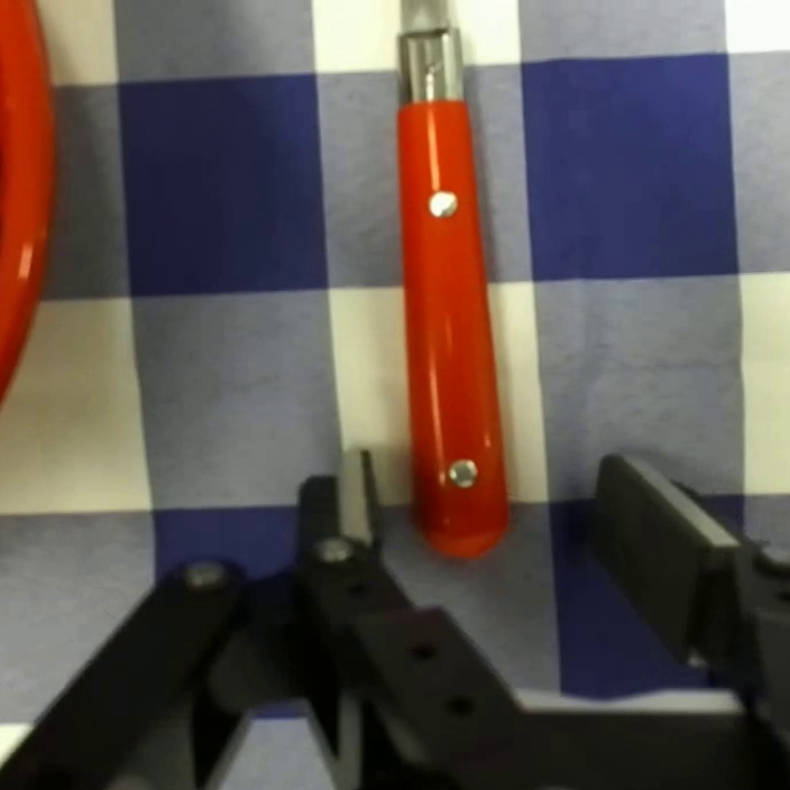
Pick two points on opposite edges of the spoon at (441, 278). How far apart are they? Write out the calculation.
Actual size ≈ 1.5 cm
Edge pixels: (404, 281), (485, 275)
Apparent size = √((485 − 404)² + (281 − 275)²) = 81 px
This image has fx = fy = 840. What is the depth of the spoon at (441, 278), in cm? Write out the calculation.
Distance from the camera = focal length × actual size / apparent size = 840 × 1.5 / 81 = 15.6 cm
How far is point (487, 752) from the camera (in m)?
0.08
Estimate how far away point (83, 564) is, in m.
0.17
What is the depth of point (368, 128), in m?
0.17
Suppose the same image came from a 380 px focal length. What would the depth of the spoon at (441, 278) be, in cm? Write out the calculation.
Distance from the camera = focal length × actual size / apparent size = 380 × 1.5 / 81 = 7.0 cm
